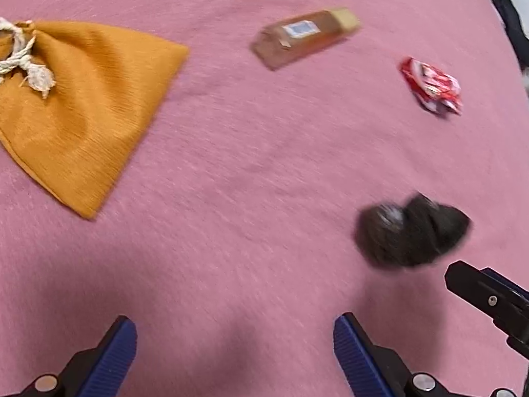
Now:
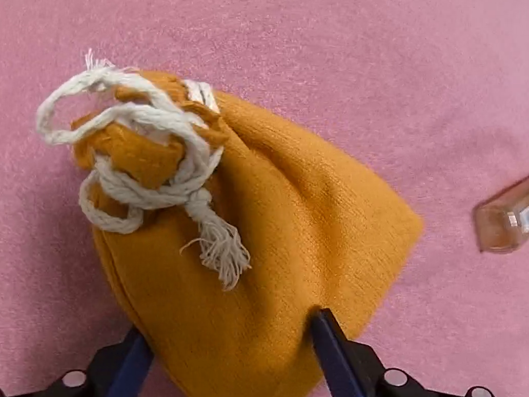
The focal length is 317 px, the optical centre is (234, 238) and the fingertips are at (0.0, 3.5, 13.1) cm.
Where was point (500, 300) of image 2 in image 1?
[315, 102]
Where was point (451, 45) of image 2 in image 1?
out of view
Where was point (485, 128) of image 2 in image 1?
out of view
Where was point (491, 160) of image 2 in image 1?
[263, 15]
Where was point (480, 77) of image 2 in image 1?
out of view
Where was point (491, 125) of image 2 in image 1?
out of view
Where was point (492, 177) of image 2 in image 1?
[265, 23]
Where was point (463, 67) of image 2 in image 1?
out of view
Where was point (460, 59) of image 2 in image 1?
out of view
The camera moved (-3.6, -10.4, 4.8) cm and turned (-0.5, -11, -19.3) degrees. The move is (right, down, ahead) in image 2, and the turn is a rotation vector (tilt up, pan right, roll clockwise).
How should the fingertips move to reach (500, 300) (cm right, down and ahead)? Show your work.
Same point in image 1: (315, 102)
Lens distortion: too large to triangulate
Depth ≈ 13.6 cm
Right of the camera ≈ 15.9 cm
Down from the camera ≈ 3.7 cm
Offset = (right, down, depth) − fingertips = (15.9, 3.7, 13.6) − (0.0, 3.5, 13.1) = (15.9, 0.2, 0.5) cm
Would the fingertips close on that exact spot? no
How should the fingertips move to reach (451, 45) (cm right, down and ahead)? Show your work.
Same point in image 1: out of view, so can't triangulate
Depth ≈ 13.6 cm
Right of the camera ≈ 13.7 cm
Down from the camera ≈ -12.1 cm
Offset = (right, down, depth) − fingertips = (13.7, -12.1, 13.6) − (0.0, 3.5, 13.1) = (13.7, -15.6, 0.5) cm
Would the fingertips close on that exact spot? no
